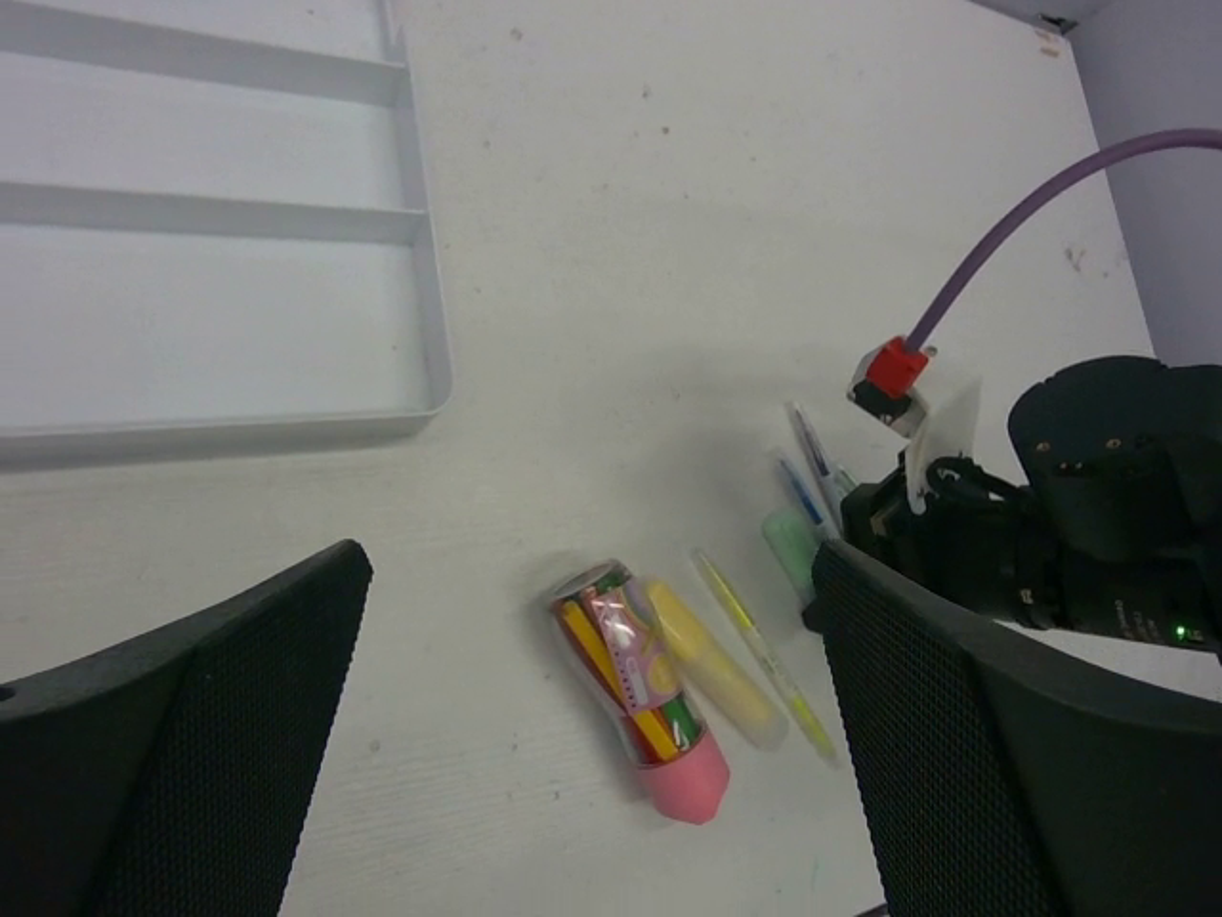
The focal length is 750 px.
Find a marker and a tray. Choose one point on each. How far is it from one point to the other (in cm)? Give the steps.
Marker: at (715, 581), depth ≈ 42.3 cm
Tray: at (218, 262), depth ≈ 33.8 cm
Difference in the image plane ≈ 28.5 cm
Depth difference = 42.3 - 33.8 = 8.5 cm
Total distance = √(difference in the image plane² + depth difference²) = √(28.5² + 8.5²) = 29.7 cm
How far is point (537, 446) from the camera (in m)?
0.394
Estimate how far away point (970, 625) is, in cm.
9.8
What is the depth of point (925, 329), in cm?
33.7
